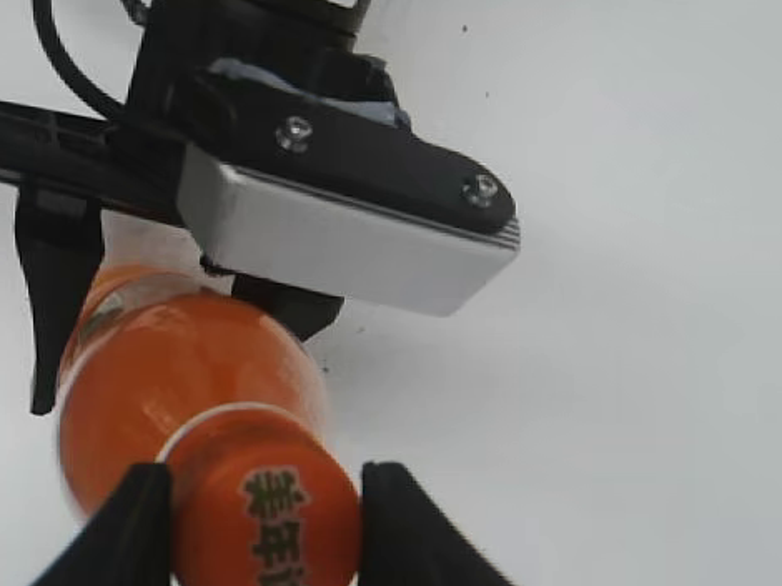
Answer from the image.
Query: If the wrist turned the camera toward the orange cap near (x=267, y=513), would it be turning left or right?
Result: left
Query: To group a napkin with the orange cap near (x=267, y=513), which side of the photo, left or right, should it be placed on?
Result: left
